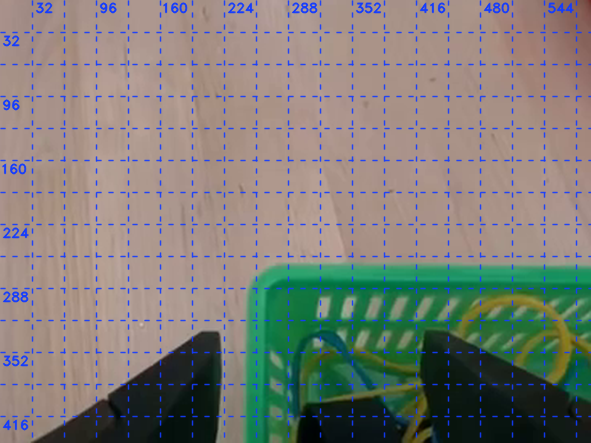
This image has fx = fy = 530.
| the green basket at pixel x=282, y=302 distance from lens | 138 millimeters |
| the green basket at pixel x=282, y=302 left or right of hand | left |
